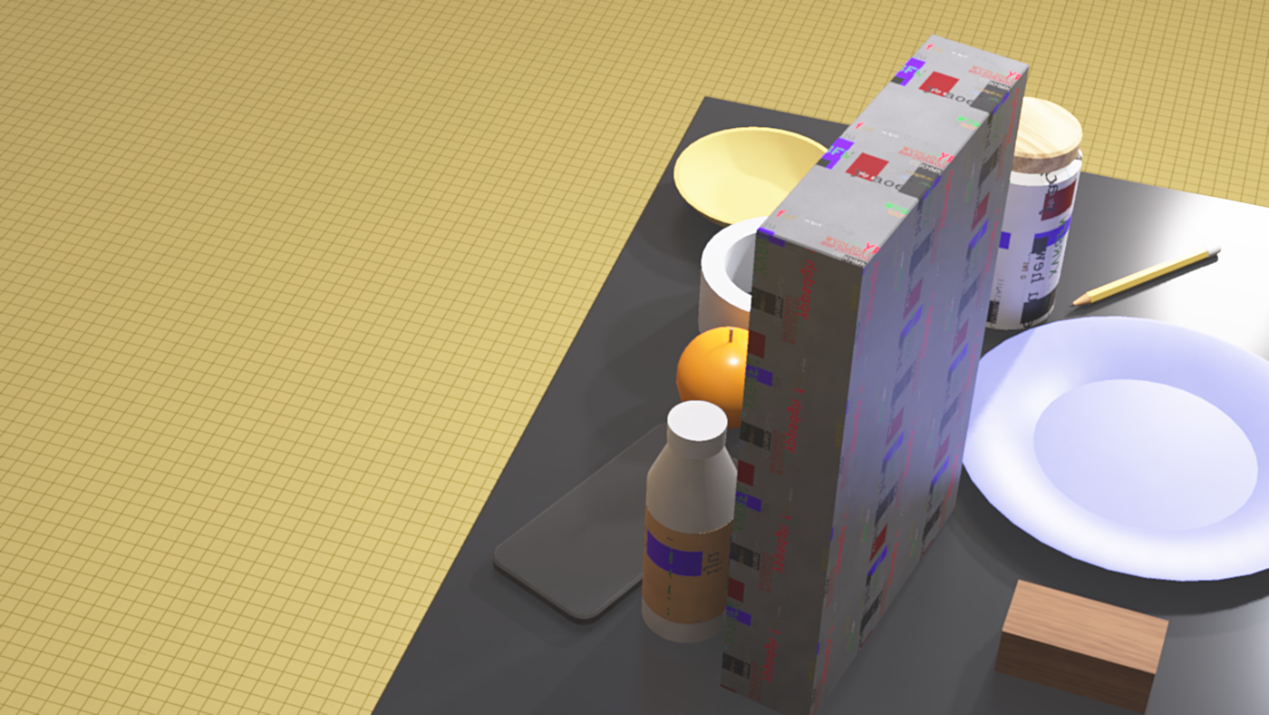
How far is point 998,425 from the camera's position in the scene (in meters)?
1.309

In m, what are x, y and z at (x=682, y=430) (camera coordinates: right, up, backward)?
(0.024, -0.037, -1.106)

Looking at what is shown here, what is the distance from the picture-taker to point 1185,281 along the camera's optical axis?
1438mm

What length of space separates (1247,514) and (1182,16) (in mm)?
2050

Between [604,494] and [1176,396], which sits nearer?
[604,494]

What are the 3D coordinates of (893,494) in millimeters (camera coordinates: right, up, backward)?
(133, -70, -1129)

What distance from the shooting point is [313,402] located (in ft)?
8.160

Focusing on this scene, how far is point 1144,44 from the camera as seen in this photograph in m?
3.117

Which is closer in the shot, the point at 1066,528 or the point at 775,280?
the point at 775,280

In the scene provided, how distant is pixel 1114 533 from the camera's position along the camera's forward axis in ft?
4.082

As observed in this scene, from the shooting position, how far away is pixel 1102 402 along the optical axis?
1.338 m

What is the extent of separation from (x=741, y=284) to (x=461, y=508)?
3.313 ft

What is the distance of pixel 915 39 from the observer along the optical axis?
10.207 ft

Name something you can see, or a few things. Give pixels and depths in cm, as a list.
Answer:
- block [1080, 646]: 114.7 cm
- bowl [743, 171]: 151.1 cm

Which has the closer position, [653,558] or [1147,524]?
[653,558]

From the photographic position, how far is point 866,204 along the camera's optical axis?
980 mm

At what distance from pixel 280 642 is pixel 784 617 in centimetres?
119.8

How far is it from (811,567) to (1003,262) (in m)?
0.354
